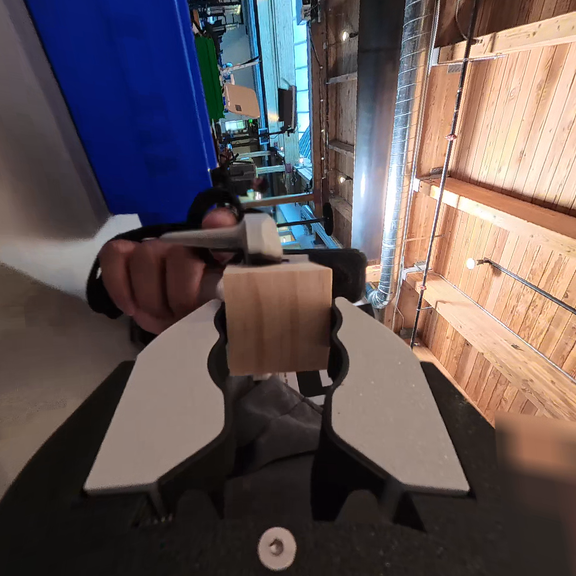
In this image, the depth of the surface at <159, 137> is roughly 29.0 cm.
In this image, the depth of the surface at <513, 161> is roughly 329.2 cm.
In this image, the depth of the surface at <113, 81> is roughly 27.0 cm.
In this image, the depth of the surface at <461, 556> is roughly 4.4 cm.
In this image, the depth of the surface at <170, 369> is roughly 8.6 cm.
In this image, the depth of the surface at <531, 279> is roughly 314.7 cm.
